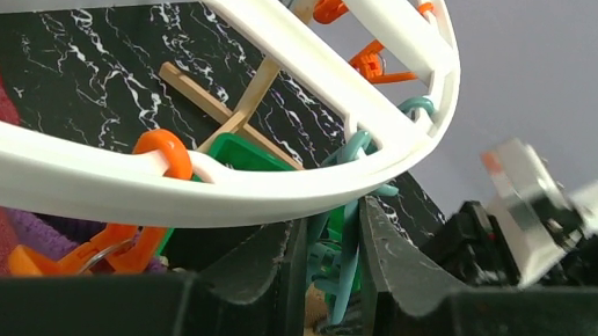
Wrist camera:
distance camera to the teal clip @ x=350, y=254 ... 0.134 m.
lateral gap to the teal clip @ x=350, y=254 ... Right by 0.004 m.
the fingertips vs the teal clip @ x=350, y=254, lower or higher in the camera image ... Higher.
